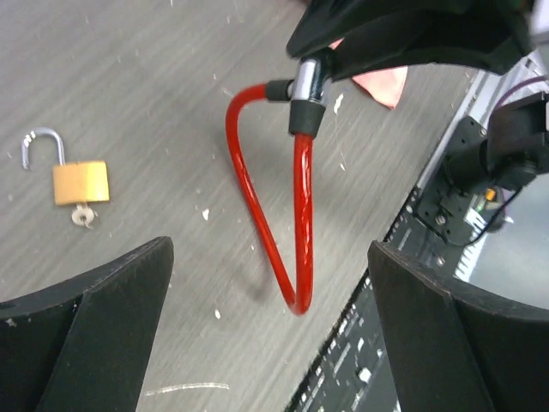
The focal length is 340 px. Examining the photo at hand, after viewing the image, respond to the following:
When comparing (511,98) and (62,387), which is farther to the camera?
(511,98)

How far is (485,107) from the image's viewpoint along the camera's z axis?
54.3 centimetres

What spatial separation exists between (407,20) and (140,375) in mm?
208

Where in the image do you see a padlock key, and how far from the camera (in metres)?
[82,216], 0.327 metres

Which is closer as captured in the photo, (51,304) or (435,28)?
(51,304)

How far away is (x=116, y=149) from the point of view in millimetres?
355

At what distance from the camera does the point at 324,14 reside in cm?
20.1

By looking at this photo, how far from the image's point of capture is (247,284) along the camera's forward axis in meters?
0.36

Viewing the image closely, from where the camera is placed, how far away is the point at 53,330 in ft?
0.23

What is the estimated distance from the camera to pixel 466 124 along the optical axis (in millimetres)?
513

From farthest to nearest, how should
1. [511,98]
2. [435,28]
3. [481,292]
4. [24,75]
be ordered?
[511,98]
[24,75]
[435,28]
[481,292]

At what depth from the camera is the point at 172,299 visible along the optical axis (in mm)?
339

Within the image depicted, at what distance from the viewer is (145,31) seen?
39.4 cm

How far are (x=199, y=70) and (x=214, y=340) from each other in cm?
30.8

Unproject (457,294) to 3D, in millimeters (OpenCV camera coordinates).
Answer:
(46, 22, 85)

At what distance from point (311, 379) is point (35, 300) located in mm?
343

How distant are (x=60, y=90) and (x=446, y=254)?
503 millimetres

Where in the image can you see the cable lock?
(303, 206)

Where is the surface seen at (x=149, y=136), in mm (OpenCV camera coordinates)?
(-137, -78, 368)
